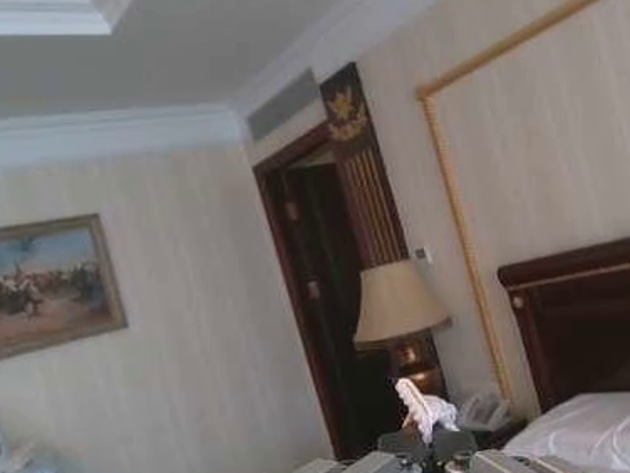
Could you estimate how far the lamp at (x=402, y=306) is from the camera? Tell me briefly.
Somewhere near 8.8 feet.
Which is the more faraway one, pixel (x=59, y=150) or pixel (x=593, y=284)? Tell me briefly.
Farther: pixel (x=59, y=150)
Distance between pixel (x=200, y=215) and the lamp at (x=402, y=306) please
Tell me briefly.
Best guess: 5.2 feet.
